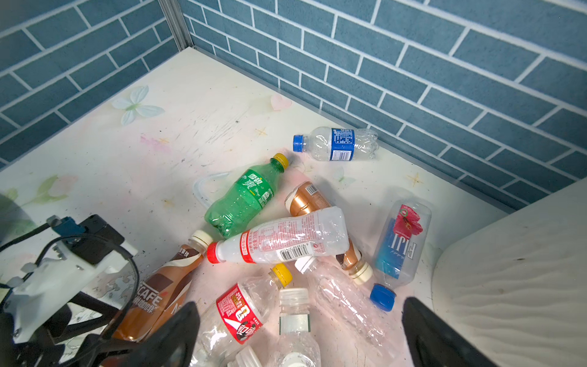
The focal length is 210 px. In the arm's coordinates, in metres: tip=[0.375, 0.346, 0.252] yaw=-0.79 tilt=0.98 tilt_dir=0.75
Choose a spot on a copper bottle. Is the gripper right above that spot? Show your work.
Copper bottle: pixel (304, 198)
Where the gripper would land: (289, 315)
Error right in the picture ≈ 0.021 m
Error up in the picture ≈ 0.145 m
Picture right, in the arm's axes = (cos(yaw), sin(yaw)) = (cos(-0.79), sin(-0.79)) = (0.704, -0.710)
Picture up, in the arm's axes = (-sin(yaw), cos(yaw)) = (0.710, 0.704)
Move = error right × picture right + error up × picture up = 0.021 × (0.704, -0.710) + 0.145 × (0.710, 0.704) = (0.118, 0.087) m
New position = tip + move = (0.375, 0.346) + (0.118, 0.087) = (0.493, 0.433) m
Length of the move = √(0.118² + 0.087²) = 0.147 m
Lined up (within 0.02 m)? 0.147 ≥ 0.02, so no
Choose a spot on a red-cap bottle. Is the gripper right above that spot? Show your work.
Red-cap bottle: pixel (286, 237)
Where the gripper would land: (289, 315)
Error right in the picture ≈ -0.005 m
Error up in the picture ≈ 0.081 m
Picture right, in the arm's axes = (cos(yaw), sin(yaw)) = (cos(-0.79), sin(-0.79)) = (0.704, -0.710)
Picture up, in the arm's axes = (-sin(yaw), cos(yaw)) = (0.710, 0.704)
Move = error right × picture right + error up × picture up = -0.005 × (0.704, -0.710) + 0.081 × (0.710, 0.704) = (0.054, 0.061) m
New position = tip + move = (0.375, 0.346) + (0.054, 0.061) = (0.429, 0.407) m
Length of the move = √(0.054² + 0.061²) = 0.081 m
Lined up (within 0.02 m)? 0.081 ≥ 0.02, so no
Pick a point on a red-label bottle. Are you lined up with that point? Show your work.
Red-label bottle: pixel (243, 312)
Where the gripper would land: (289, 315)
Error right in the picture ≈ -0.054 m
Error up in the picture ≈ 0.002 m
Picture right, in the arm's axes = (cos(yaw), sin(yaw)) = (cos(-0.79), sin(-0.79)) = (0.704, -0.710)
Picture up, in the arm's axes = (-sin(yaw), cos(yaw)) = (0.710, 0.704)
Move = error right × picture right + error up × picture up = -0.054 × (0.704, -0.710) + 0.002 × (0.710, 0.704) = (-0.037, 0.040) m
New position = tip + move = (0.375, 0.346) + (-0.037, 0.040) = (0.338, 0.386) m
Length of the move = √((-0.037)² + 0.040²) = 0.054 m
Lined up (within 0.02 m)? 0.054 ≥ 0.02, so no
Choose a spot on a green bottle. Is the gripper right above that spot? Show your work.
Green bottle: pixel (242, 196)
Where the gripper would land: (289, 315)
Error right in the picture ≈ -0.074 m
Error up in the picture ≈ 0.147 m
Picture right, in the arm's axes = (cos(yaw), sin(yaw)) = (cos(-0.79), sin(-0.79)) = (0.704, -0.710)
Picture up, in the arm's axes = (-sin(yaw), cos(yaw)) = (0.710, 0.704)
Move = error right × picture right + error up × picture up = -0.074 × (0.704, -0.710) + 0.147 × (0.710, 0.704) = (0.052, 0.156) m
New position = tip + move = (0.375, 0.346) + (0.052, 0.156) = (0.427, 0.502) m
Length of the move = √(0.052² + 0.156²) = 0.164 m
Lined up (within 0.02 m)? 0.164 ≥ 0.02, so no
